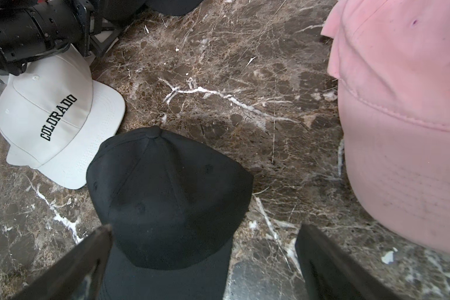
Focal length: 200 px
| the pink cap near (406, 26) offset left or right | right 159 mm |
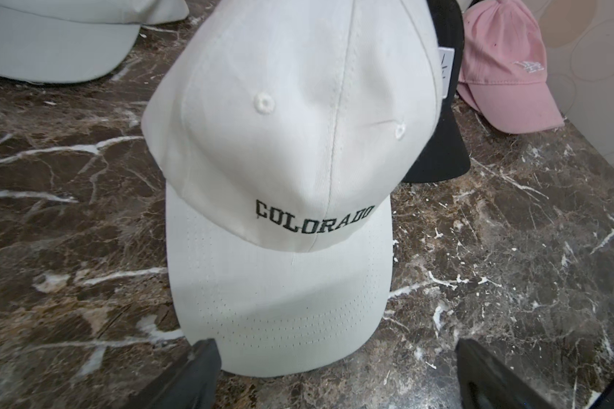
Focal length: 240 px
| the black cap offset left or right | right 128 mm |
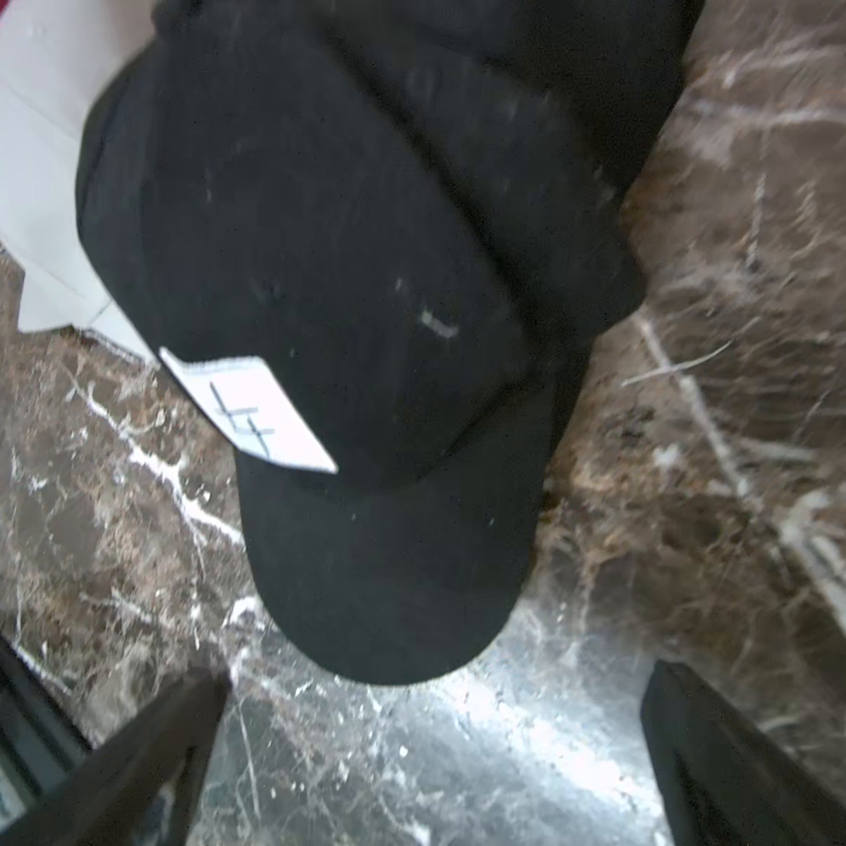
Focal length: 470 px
| the black brim offset left or right | left 20 mm |
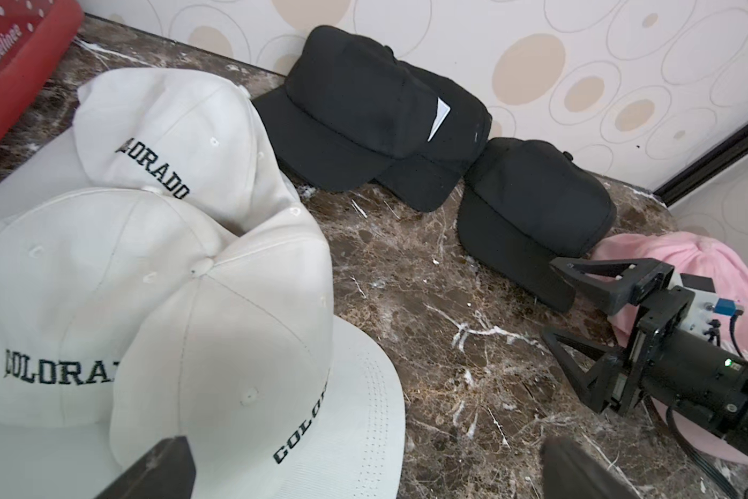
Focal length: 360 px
| the close black cap near (537, 209) offset left or right | right 224 mm |
